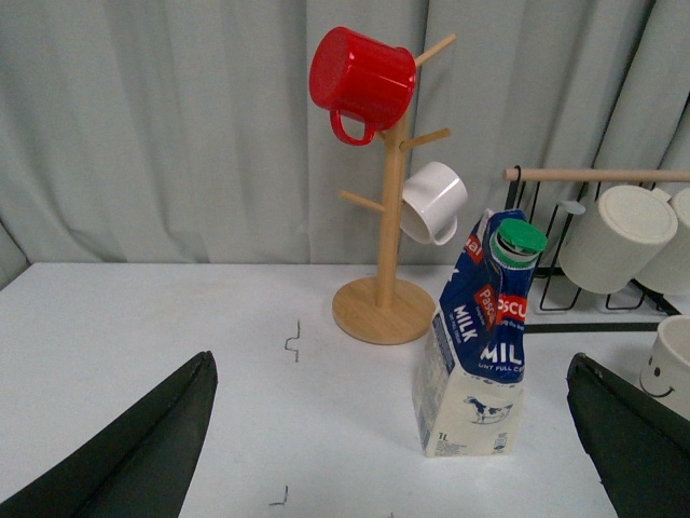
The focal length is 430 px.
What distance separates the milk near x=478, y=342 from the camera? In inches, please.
About 12.1 inches from the camera.
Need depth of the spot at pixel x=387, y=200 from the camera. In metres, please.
Roughly 0.449 metres.
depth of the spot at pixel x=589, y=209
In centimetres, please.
Looks like 44.5 centimetres.
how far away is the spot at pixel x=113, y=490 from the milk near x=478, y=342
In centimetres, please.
About 27.6 centimetres.
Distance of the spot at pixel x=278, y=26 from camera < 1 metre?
Yes.
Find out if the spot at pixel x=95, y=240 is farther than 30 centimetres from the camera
Yes.
